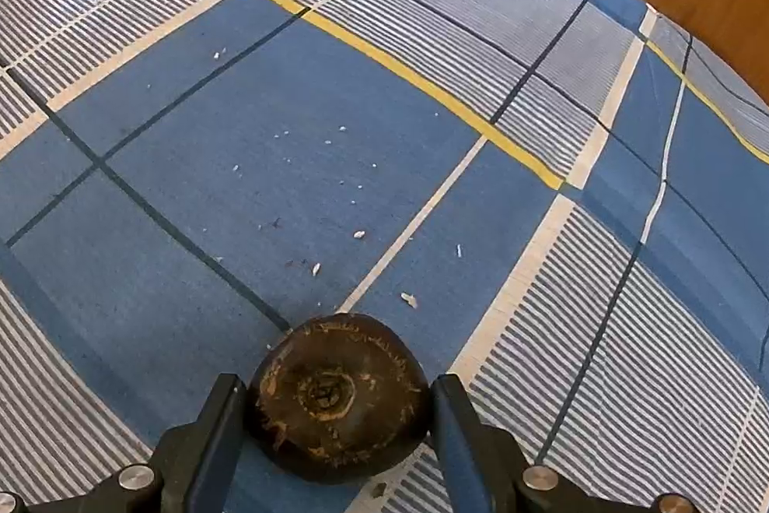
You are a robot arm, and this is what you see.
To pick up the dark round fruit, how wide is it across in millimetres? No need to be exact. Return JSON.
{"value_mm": 44}
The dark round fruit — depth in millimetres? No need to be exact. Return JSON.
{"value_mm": 111}
